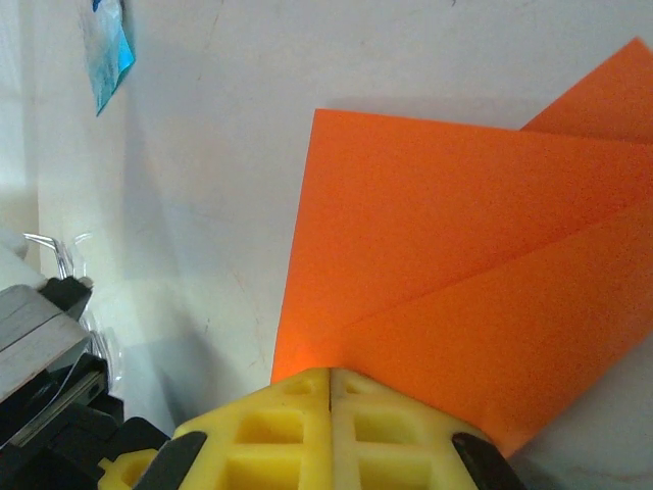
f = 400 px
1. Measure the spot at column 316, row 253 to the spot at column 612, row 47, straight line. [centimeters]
7 cm
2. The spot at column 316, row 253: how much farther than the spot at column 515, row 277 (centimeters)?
4 cm
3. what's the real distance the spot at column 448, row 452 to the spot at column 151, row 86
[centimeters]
20 cm
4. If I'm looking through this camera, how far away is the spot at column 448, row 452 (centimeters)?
6 cm
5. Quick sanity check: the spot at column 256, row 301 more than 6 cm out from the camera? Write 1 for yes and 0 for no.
1
